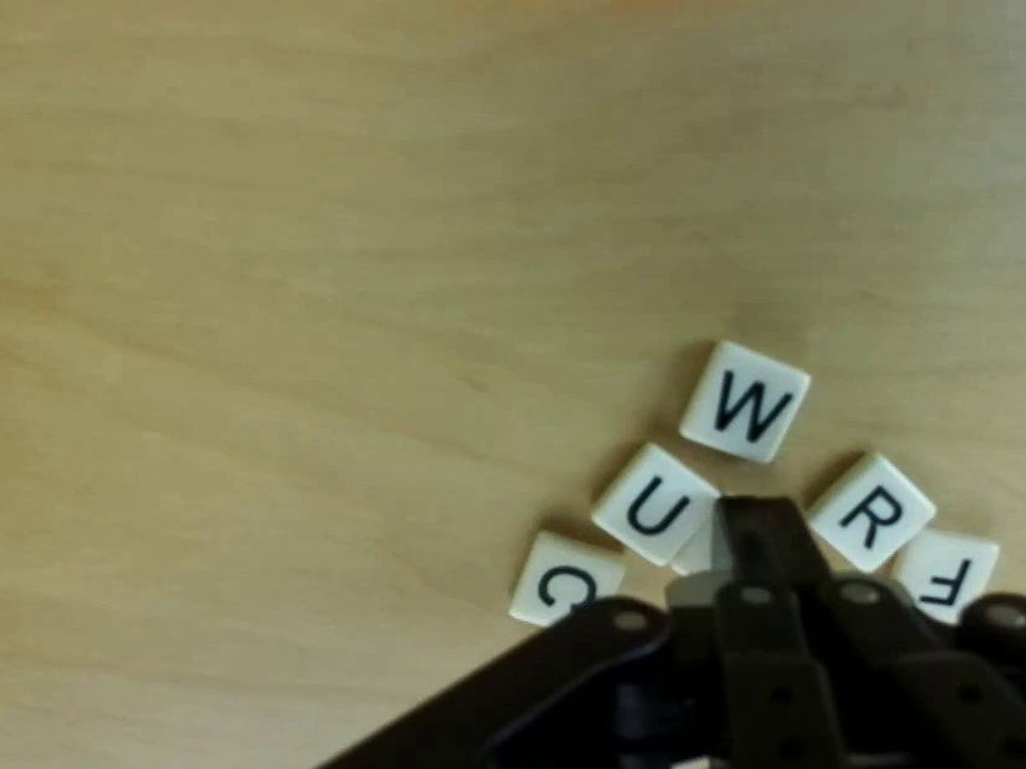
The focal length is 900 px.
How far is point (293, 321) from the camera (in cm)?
15.5
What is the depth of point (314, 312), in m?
0.154
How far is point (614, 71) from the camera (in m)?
0.143
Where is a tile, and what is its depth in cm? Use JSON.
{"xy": [748, 396], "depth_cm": 16.2}
